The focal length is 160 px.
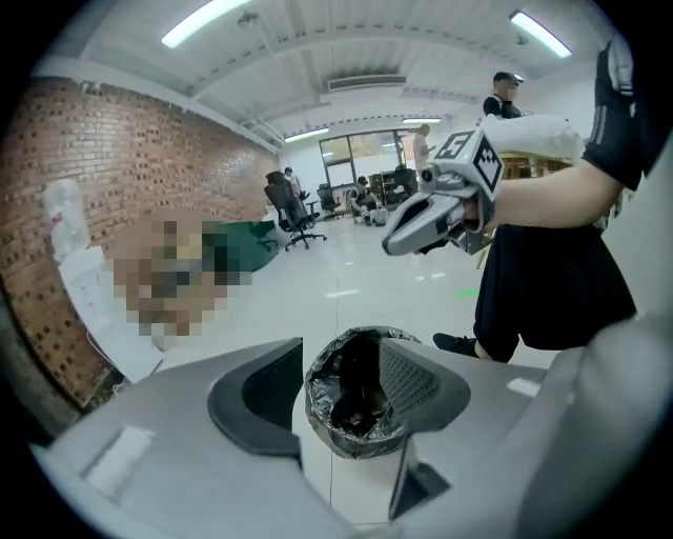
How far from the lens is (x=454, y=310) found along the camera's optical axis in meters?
0.71

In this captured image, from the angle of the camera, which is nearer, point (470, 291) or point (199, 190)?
point (470, 291)

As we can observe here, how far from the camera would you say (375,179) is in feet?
13.00

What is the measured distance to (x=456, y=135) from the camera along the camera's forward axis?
0.476 feet

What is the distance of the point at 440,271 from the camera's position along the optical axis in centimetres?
108.1

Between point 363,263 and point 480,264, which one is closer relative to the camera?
point 480,264

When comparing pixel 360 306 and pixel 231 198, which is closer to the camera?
pixel 360 306

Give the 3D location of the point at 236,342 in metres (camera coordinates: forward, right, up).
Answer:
(0.790, -0.614, -0.469)

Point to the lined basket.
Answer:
(357, 405)

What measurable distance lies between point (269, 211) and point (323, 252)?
217.0 centimetres

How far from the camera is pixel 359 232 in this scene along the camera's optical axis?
8.645ft

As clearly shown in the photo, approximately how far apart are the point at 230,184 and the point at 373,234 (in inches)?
99.11

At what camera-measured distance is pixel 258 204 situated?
3.08 m

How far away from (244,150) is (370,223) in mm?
3058

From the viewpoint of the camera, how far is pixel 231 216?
221.6cm

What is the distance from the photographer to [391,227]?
20.6 centimetres

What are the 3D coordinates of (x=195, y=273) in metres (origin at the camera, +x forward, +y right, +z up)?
(1.120, -1.277, -0.083)

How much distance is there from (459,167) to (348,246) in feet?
6.22
